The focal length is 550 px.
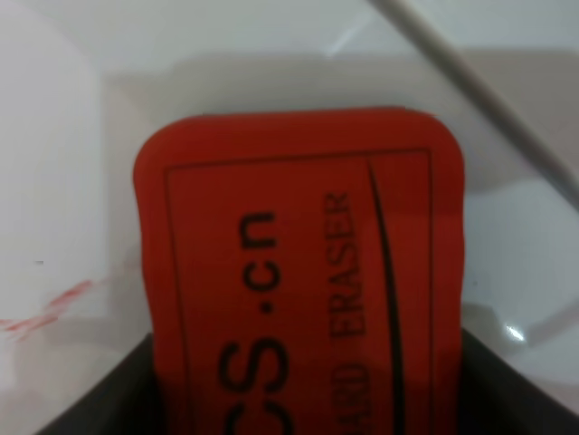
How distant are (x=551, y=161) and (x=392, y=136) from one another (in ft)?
0.19

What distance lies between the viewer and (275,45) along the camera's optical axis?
117mm

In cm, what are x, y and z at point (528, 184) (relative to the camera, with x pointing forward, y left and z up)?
(13.0, -5.5, 0.8)

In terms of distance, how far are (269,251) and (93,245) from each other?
5.2 cm

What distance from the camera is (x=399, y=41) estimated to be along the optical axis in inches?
4.67

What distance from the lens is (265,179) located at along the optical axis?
0.297ft

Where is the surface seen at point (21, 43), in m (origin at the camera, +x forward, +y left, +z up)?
(0.112, 0.055, 0.035)

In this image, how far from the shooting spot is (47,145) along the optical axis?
118 millimetres

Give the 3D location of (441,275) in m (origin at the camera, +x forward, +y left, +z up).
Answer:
(0.095, -0.026, -0.010)

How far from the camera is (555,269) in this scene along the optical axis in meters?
0.14

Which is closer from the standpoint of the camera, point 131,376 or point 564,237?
point 131,376

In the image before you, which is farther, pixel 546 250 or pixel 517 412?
pixel 546 250

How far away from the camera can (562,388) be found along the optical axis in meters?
0.14

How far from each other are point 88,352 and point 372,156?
0.275ft

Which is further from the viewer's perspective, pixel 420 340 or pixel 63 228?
pixel 63 228

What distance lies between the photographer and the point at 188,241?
91 mm

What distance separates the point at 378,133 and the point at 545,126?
0.184 ft

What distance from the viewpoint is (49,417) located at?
0.13m

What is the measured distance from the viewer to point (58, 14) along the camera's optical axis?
11.1cm

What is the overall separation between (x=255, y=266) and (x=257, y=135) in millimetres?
22

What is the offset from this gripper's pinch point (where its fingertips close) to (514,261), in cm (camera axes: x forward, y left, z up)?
(1.4, -5.1, 1.9)

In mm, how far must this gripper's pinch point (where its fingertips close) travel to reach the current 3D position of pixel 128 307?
42

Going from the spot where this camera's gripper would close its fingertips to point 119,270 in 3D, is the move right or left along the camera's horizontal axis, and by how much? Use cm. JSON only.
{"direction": "left", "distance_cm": 4.2}
